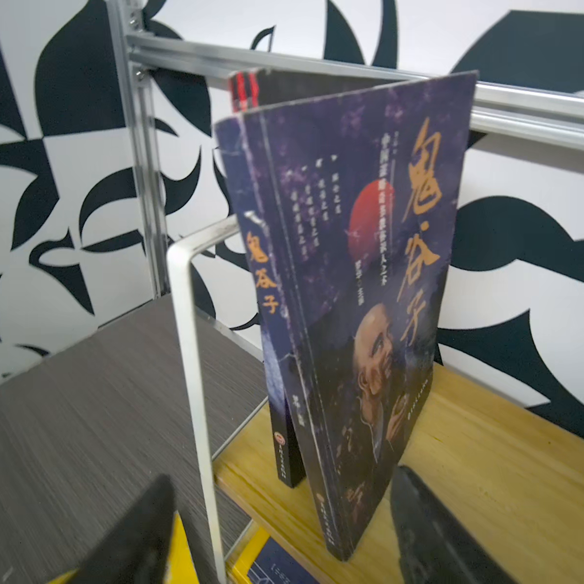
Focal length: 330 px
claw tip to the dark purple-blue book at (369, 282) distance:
4 in
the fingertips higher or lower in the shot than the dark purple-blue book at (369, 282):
lower
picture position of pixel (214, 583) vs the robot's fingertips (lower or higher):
lower
